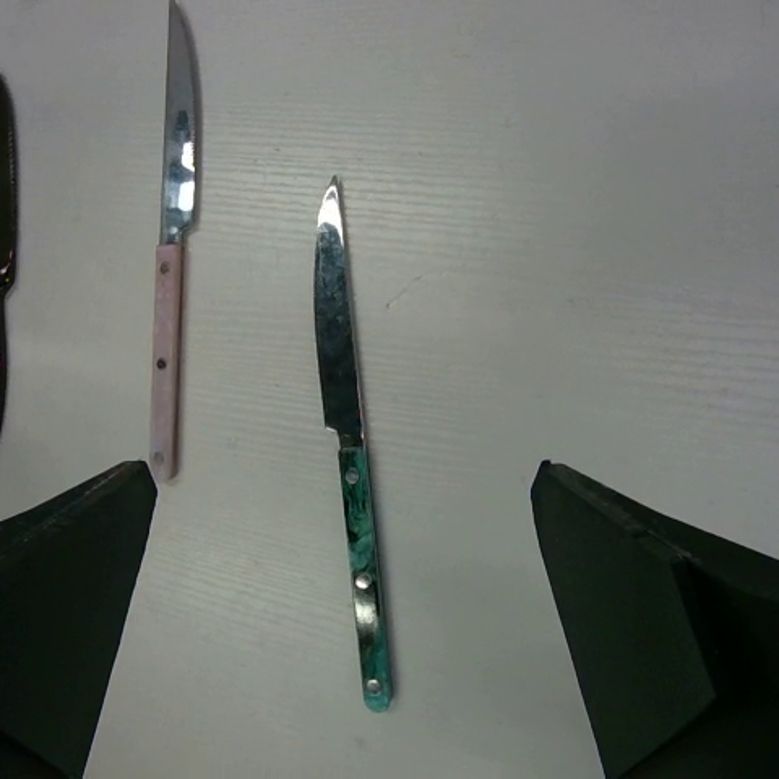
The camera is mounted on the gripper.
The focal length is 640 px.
Q1. If this image were projected onto a thin translucent screen, which side of the pink-handled knife @ x=179, y=114 would the teal-handled knife @ x=335, y=333 seem to be on, right or left, to someone standing behind the screen?
A1. left

Q2. Poking the pink-handled knife @ x=179, y=114 so it drifts away from the riveted teal handle: right or left side, as the camera sees it?
A2. right

Q3. If the robot must leave behind whichever item appears nearer the bottom of the photo, which of the riveted teal handle or the teal-handled knife @ x=335, y=333 does it take?
A3. the teal-handled knife

